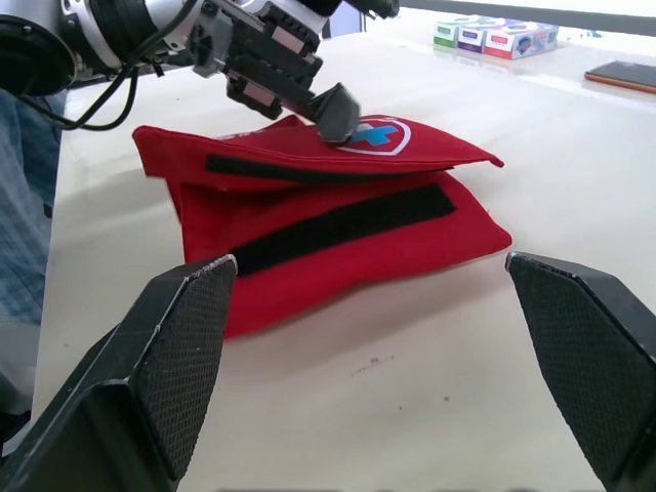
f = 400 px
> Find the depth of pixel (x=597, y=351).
approx. 69 mm
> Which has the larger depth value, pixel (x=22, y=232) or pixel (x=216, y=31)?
pixel (x=22, y=232)
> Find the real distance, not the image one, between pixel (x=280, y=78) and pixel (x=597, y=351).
approx. 216 mm
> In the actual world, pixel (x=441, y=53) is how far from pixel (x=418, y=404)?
approx. 618 mm
